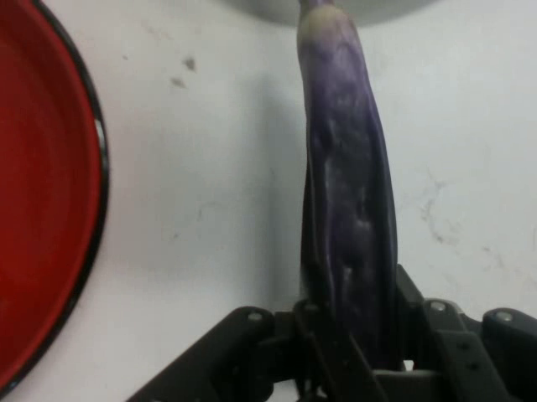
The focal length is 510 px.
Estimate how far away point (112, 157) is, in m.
0.26
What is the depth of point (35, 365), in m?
0.23
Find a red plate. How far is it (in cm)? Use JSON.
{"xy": [43, 193], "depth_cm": 25.3}
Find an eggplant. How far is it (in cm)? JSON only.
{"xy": [348, 210], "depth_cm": 16.1}
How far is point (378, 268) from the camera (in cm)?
15.7
